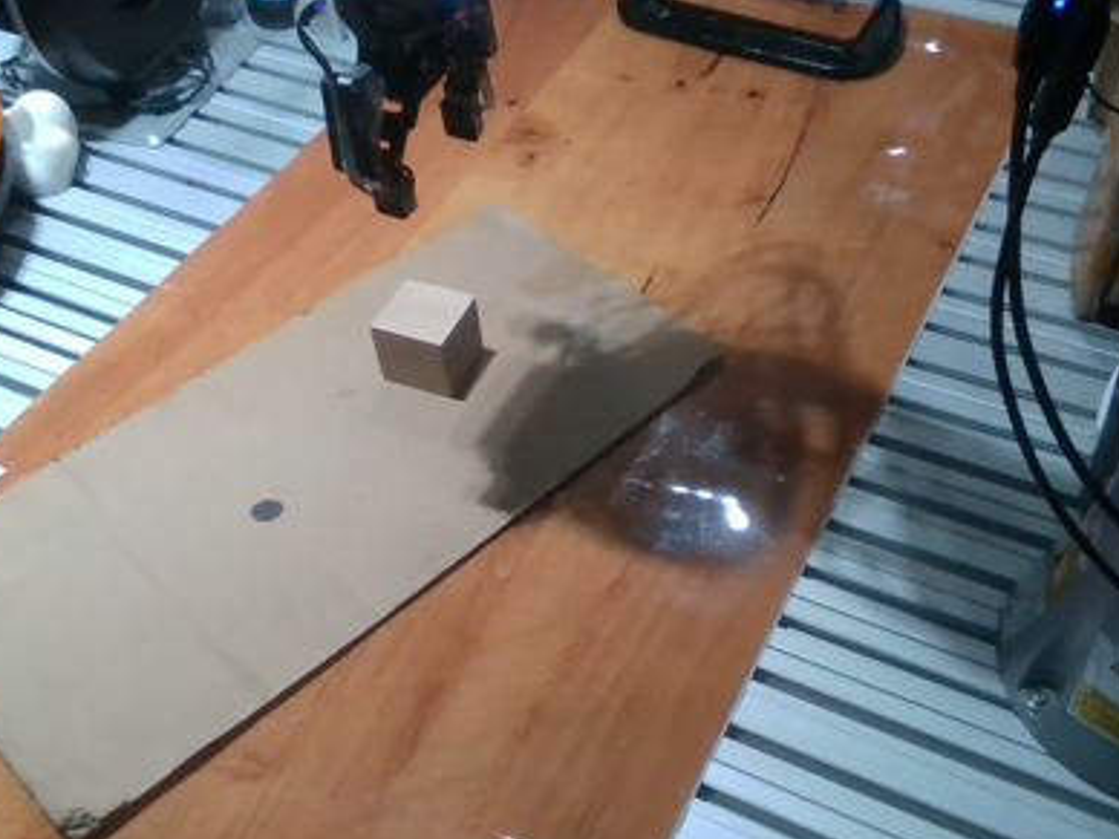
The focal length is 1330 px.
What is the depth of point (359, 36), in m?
0.741
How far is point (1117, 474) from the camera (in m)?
0.704
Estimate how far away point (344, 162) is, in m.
0.769
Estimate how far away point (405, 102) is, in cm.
76.8
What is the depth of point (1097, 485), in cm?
71.7
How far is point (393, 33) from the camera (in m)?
0.732
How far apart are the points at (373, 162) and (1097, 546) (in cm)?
45.5
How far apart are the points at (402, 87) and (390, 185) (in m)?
0.060
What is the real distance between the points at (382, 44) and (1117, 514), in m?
0.473
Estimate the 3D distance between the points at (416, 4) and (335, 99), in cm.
6.9
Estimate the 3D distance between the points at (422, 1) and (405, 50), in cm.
4.1
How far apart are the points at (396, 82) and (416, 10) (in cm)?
4.9
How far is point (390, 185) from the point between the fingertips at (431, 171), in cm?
5.7
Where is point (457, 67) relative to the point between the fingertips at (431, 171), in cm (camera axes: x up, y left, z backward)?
5.6, -2.1, 3.8
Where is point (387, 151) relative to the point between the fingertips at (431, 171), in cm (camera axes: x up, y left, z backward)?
-0.3, 1.6, 7.1
